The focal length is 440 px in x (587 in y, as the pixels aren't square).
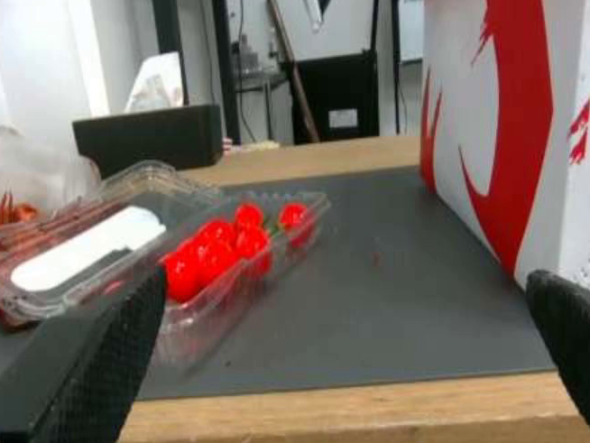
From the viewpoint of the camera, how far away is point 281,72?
96.82 inches

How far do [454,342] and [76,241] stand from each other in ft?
0.98

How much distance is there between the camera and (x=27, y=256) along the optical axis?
0.34 meters

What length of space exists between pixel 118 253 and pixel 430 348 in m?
0.26

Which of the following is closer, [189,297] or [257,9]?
[189,297]

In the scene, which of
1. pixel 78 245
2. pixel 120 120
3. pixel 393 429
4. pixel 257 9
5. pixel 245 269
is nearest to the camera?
pixel 393 429

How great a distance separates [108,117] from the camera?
0.74m

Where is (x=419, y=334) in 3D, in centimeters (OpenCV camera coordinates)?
(7.0, 4.7, 24.1)

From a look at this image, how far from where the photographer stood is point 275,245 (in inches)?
12.06

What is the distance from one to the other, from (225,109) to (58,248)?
1.16m

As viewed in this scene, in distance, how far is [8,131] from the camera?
1.834 ft

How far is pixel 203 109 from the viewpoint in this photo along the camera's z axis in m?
0.74

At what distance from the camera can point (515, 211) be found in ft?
0.86

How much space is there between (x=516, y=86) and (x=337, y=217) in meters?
0.20

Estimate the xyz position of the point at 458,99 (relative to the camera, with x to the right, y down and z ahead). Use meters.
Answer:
(0.129, -0.071, 0.344)

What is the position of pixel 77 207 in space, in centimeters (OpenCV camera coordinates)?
(-20.4, -0.9, 41.7)

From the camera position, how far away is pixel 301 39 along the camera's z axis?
106.03 inches

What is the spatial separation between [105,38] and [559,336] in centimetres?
91.7

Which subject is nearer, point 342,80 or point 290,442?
point 290,442

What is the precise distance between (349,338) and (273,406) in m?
0.06

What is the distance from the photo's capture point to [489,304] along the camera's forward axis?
0.847 ft

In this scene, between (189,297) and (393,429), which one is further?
(189,297)

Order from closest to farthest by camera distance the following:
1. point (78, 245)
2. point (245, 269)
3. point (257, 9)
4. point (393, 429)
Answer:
1. point (393, 429)
2. point (245, 269)
3. point (78, 245)
4. point (257, 9)
